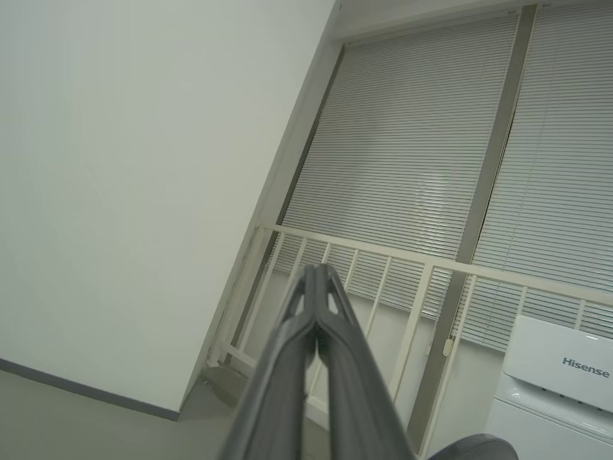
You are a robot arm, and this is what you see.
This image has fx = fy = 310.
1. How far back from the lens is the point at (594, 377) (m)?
0.388 m
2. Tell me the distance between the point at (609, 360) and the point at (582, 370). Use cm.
4.1 cm
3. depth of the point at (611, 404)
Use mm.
367 mm
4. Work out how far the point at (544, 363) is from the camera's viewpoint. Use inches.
16.8 in
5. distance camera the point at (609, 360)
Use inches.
15.6 in
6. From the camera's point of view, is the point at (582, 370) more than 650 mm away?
Nope
